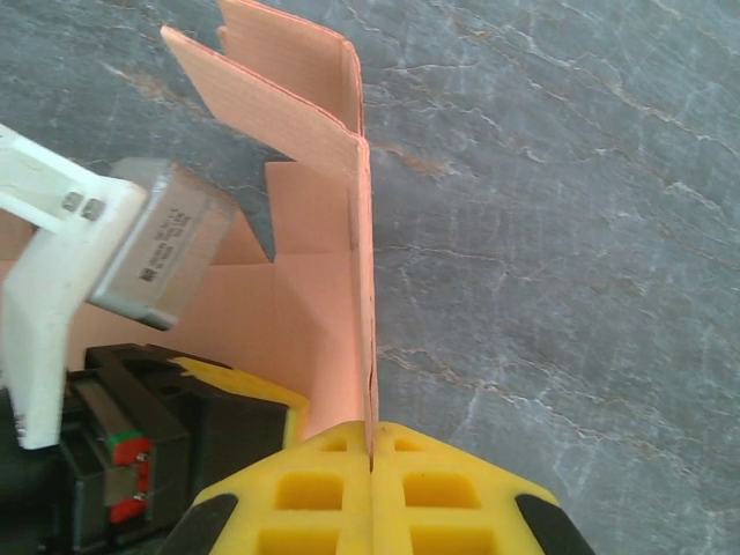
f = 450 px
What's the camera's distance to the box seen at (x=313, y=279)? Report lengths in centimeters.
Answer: The depth is 21.9 centimeters.
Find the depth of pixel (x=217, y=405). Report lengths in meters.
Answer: The camera is 0.140 meters from pixel (x=217, y=405).
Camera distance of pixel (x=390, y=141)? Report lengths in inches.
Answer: Somewhere near 9.3 inches.
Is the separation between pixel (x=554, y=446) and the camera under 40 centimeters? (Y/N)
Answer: Y.
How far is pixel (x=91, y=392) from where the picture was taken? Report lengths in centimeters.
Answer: Roughly 12.6 centimeters from the viewpoint.
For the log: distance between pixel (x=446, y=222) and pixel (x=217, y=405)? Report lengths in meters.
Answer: About 0.146 meters.
